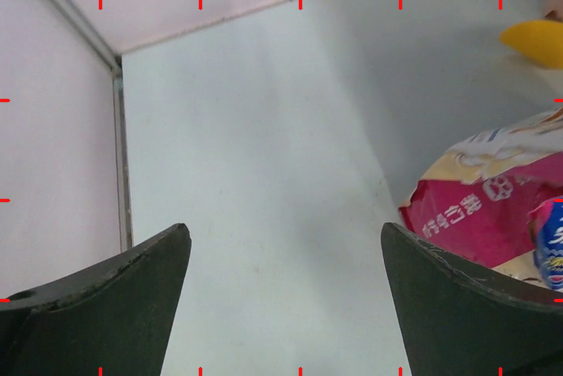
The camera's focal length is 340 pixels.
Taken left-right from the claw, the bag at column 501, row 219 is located 17.3 cm right.
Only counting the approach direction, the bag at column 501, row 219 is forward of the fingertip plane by 6.7 cm.
